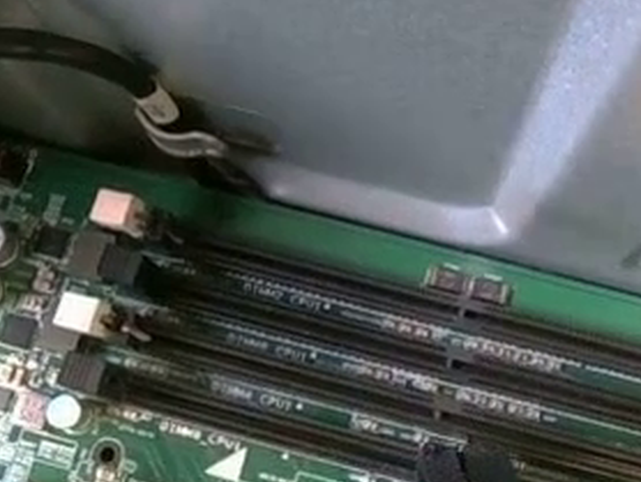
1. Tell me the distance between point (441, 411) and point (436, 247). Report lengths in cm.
About 3 cm, straight-line.
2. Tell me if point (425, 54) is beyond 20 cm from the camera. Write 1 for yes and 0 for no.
0
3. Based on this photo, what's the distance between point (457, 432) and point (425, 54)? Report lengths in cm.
Approximately 8 cm.
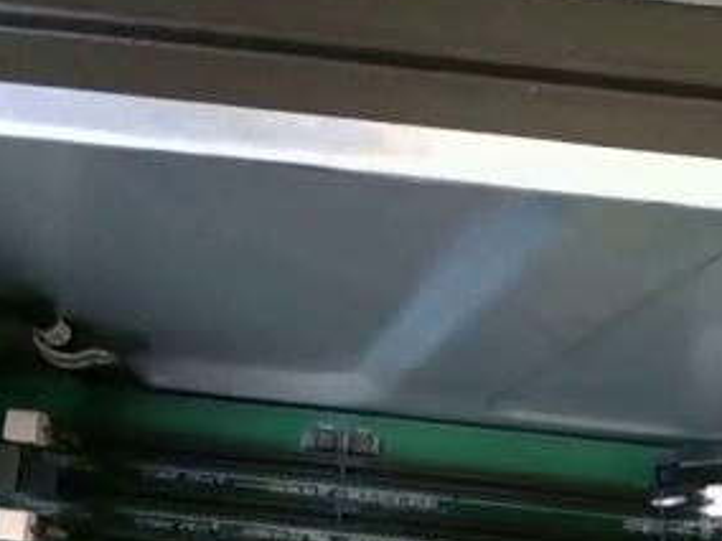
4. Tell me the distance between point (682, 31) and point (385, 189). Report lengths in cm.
About 4 cm, straight-line.
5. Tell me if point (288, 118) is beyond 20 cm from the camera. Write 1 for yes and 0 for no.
0
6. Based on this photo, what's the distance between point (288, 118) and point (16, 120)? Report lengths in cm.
Approximately 2 cm.
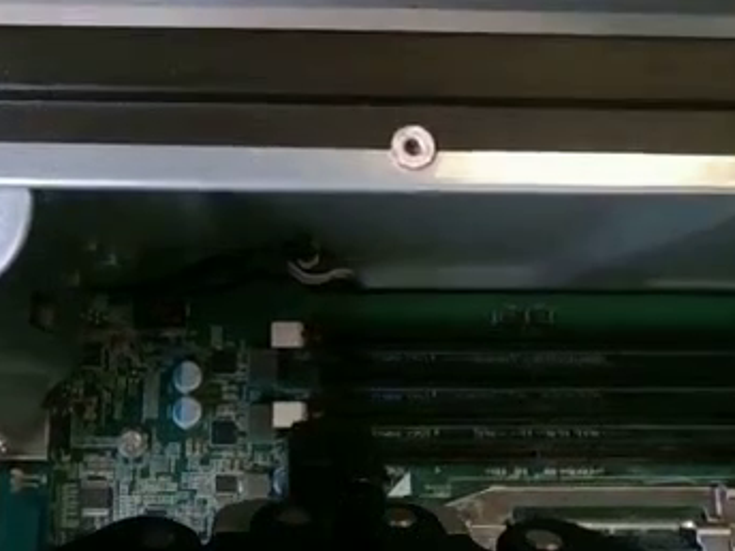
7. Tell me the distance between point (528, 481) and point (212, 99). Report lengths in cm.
About 18 cm, straight-line.
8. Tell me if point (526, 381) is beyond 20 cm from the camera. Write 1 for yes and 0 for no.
1
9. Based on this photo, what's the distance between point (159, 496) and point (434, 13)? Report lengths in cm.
Approximately 18 cm.
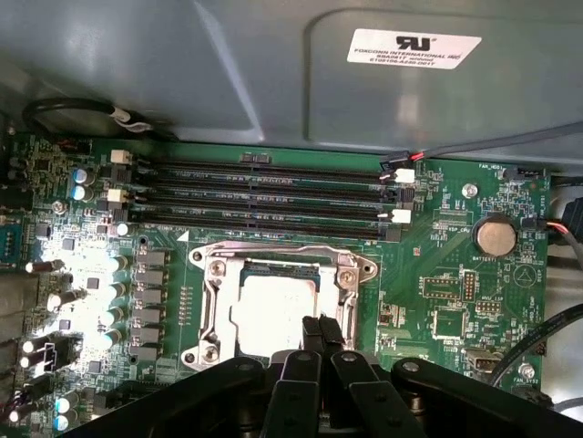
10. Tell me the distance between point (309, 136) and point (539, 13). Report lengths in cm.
About 12 cm, straight-line.
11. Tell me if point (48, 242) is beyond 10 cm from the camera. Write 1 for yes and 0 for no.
1
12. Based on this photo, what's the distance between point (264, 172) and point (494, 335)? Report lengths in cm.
Approximately 16 cm.
